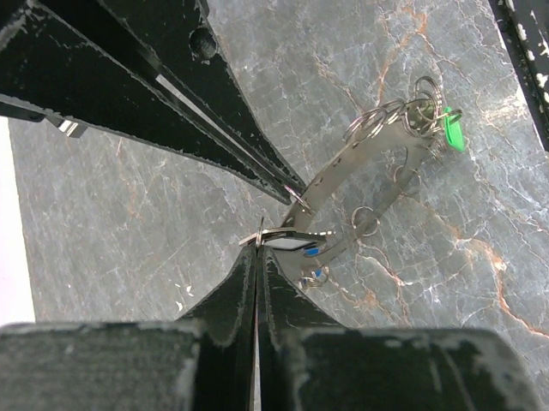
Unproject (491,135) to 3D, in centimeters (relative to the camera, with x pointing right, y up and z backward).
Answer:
(14.2, 4.6, -24.6)

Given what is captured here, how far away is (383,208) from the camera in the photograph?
284 millimetres

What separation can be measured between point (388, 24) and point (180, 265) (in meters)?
0.30

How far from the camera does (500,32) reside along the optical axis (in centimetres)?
24.4

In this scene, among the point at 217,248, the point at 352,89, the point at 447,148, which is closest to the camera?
the point at 447,148

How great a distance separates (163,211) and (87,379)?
0.41m

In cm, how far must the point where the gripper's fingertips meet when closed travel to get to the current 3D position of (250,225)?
20.3

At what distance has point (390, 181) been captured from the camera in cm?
28.2

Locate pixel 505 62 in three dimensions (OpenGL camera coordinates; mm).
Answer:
(149, 92, -242)

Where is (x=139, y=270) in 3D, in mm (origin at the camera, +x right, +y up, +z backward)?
(-163, -78, -442)

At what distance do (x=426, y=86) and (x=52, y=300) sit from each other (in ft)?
1.91

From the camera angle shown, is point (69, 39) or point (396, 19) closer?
point (69, 39)

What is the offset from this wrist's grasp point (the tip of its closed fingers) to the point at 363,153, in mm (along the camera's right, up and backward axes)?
(45, 41, -12)

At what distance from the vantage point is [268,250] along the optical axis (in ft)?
0.45

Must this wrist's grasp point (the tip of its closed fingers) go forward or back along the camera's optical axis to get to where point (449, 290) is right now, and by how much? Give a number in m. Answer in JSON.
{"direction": "forward", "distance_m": 0.111}

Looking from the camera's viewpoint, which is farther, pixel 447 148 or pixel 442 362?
pixel 447 148

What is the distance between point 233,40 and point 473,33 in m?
0.21

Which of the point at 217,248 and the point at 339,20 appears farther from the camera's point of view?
the point at 217,248

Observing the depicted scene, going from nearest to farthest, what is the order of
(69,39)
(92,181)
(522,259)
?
(69,39)
(522,259)
(92,181)

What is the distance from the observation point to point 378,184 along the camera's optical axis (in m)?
0.29

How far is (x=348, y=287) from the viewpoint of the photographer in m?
0.30

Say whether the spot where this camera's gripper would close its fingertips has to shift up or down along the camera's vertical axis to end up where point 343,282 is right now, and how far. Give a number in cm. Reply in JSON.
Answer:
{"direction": "down", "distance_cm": 4.3}

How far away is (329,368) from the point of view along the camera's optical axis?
1.19 inches

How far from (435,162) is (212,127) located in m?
0.20

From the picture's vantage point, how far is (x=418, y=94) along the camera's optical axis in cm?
27.1

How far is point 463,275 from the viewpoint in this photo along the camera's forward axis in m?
0.26

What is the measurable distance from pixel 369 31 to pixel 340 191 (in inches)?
4.99
